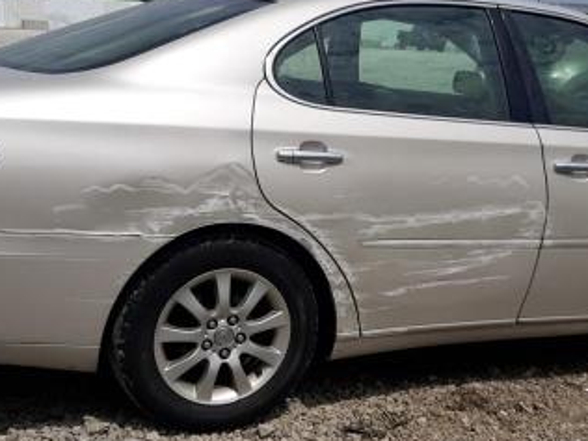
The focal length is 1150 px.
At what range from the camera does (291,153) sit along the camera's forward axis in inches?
157

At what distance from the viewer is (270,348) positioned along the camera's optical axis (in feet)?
13.4

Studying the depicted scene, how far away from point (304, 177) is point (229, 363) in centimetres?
70

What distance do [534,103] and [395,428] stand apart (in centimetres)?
140

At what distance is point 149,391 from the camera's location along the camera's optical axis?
3.90 meters

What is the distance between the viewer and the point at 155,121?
382 centimetres

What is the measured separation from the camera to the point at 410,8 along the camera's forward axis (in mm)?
4474

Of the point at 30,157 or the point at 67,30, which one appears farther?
the point at 67,30

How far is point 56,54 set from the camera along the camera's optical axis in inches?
174

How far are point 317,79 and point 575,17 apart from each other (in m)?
1.30

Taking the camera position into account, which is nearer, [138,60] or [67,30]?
[138,60]

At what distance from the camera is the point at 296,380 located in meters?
4.17

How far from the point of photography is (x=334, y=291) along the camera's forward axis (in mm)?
4163

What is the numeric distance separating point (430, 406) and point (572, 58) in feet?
5.09

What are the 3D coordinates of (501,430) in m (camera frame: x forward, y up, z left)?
(4.28, -0.79, -0.78)

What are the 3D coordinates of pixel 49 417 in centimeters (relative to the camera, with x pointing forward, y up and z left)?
(412, -70, 87)

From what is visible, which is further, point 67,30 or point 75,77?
point 67,30

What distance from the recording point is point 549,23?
4.72 metres

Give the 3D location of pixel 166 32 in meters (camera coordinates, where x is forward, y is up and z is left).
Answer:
(4.23, 0.68, 0.46)

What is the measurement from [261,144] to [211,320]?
2.07 ft

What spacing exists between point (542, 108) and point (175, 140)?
156 cm
